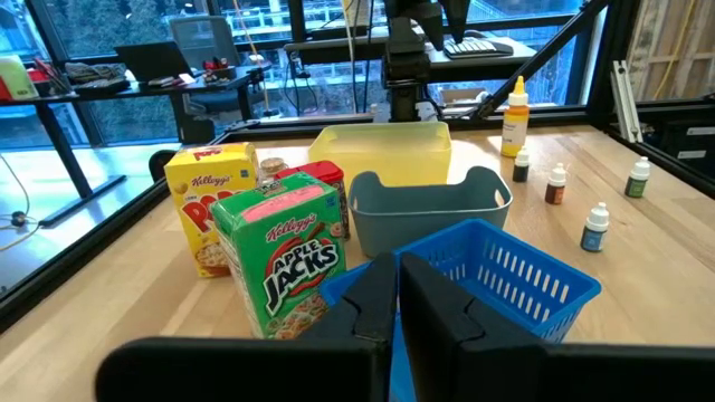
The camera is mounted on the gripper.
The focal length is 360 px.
(1) Are the jaws nearer the blue basket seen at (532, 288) or the green box seen at (279, 227)?
Solution: The green box.
(2) How far in the gripper's pointing direction does the yellow box seen at (212, 172) lie beyond the fingertips? A rough figure will do.
Solution: Around 20 centimeters.
(3) For alignment with the yellow box seen at (212, 172), would you move the gripper left or right?
Solution: Left.
